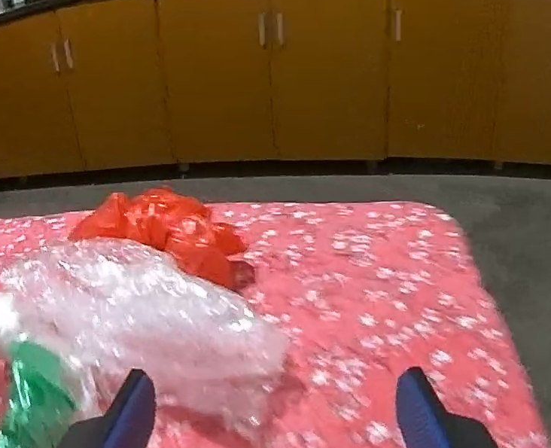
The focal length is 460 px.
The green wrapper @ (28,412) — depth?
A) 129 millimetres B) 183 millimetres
B)
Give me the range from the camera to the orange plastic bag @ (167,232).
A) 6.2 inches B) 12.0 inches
B)
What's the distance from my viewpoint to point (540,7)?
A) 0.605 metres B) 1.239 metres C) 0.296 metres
B)
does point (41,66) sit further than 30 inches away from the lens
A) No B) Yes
B)
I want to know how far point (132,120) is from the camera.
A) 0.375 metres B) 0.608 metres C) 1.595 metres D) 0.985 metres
C)
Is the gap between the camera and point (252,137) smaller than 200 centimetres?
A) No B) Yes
B)
